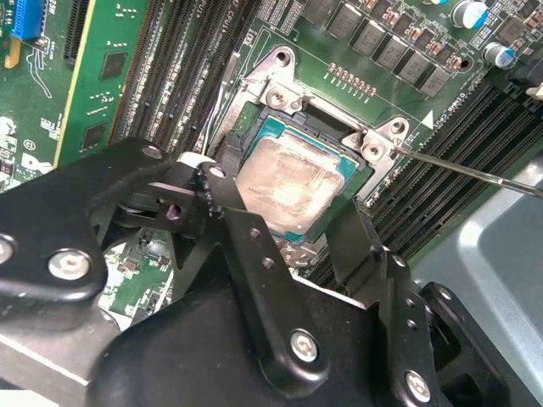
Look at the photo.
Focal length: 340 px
What is the distance between the spot at pixel (39, 86) and the spot at pixel (154, 199), measured point to point?
[A] 0.04 meters [B] 0.06 meters [C] 0.03 meters [D] 0.09 meters
Answer: D
How far off is the spot at pixel (285, 86) from whoever took this picture?
[A] 0.04 meters [B] 0.13 meters [C] 0.22 meters [D] 0.08 meters
Answer: B
Am I right that the spot at pixel (154, 199) is closer to the camera than the spot at pixel (42, 103), or not?
[A] No [B] Yes
Answer: B
Guess how far the spot at pixel (137, 119) is from the lens.
[A] 0.14 meters [B] 0.30 meters [C] 0.65 meters [D] 1.39 meters
Answer: A
I need the actual distance from the spot at pixel (242, 301) to the spot at pixel (477, 297), not the on-screen one.
[A] 0.05 meters [B] 0.03 meters [C] 0.13 meters [D] 0.08 meters
Answer: C
How far back from the lens is the spot at pixel (39, 86)?
[A] 0.14 meters [B] 0.09 meters [C] 0.20 meters
Answer: A
The spot at pixel (477, 297) further away than the spot at pixel (242, 301)?
[A] No [B] Yes
Answer: B
